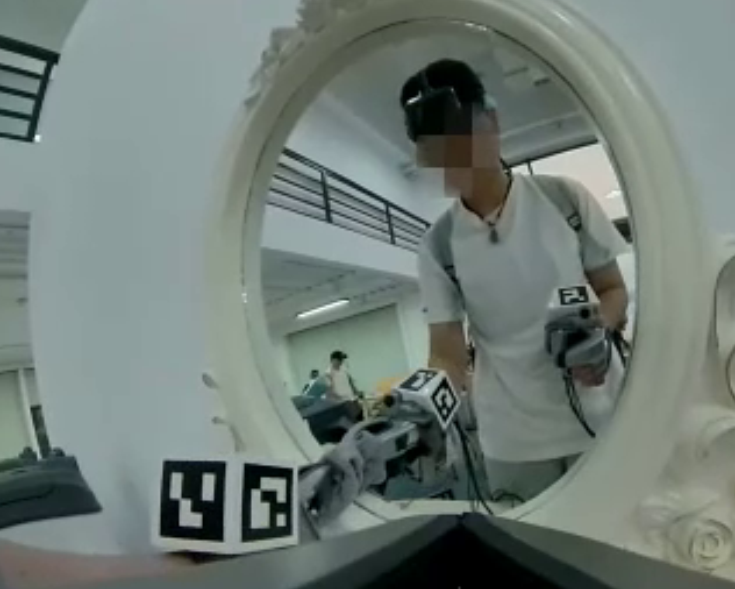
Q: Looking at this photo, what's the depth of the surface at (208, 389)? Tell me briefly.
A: 48.7 cm or so.
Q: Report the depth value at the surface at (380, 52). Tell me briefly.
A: 41.0 cm, roughly.
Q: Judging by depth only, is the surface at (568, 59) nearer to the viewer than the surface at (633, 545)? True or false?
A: False
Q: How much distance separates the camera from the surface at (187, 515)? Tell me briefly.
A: 19.6 cm.
